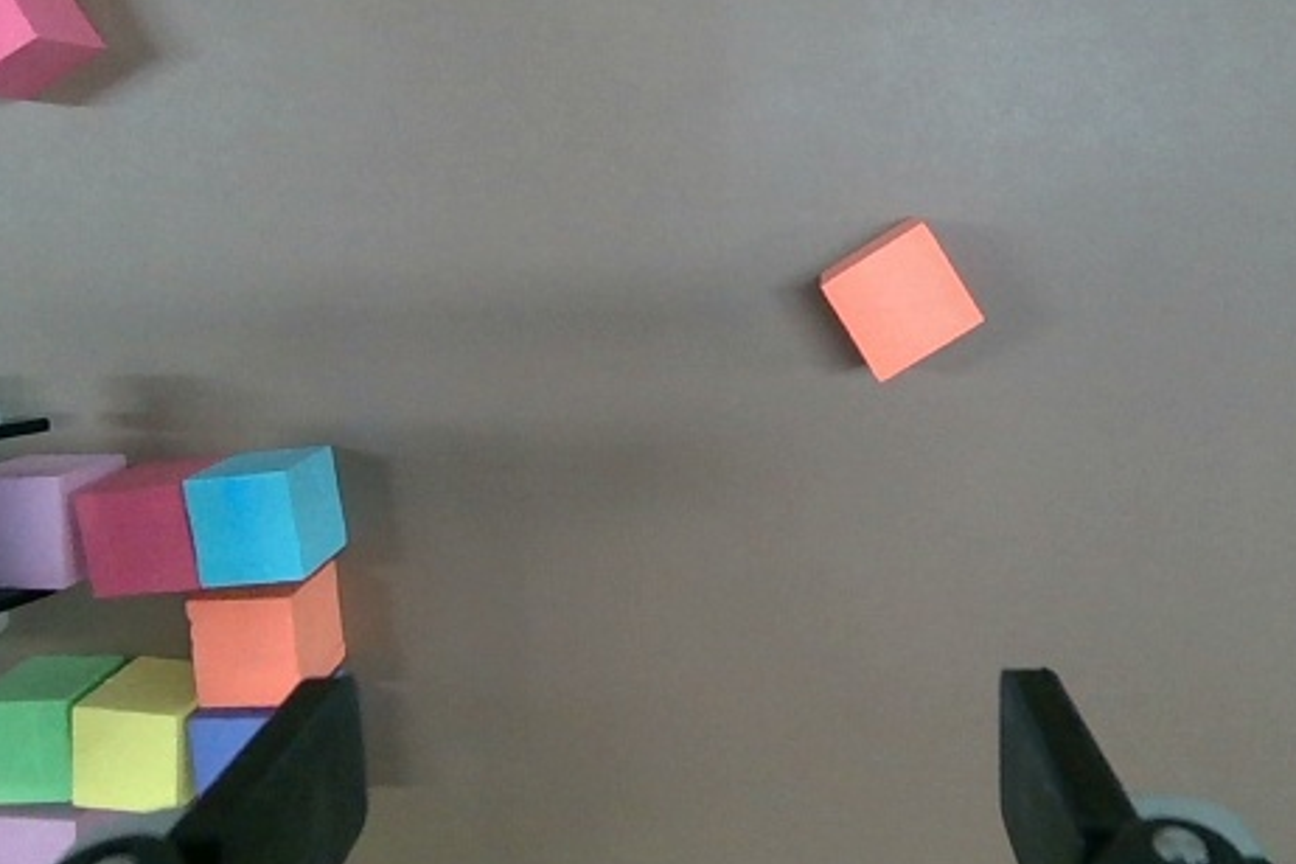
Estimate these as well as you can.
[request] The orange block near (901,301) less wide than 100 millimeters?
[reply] Yep
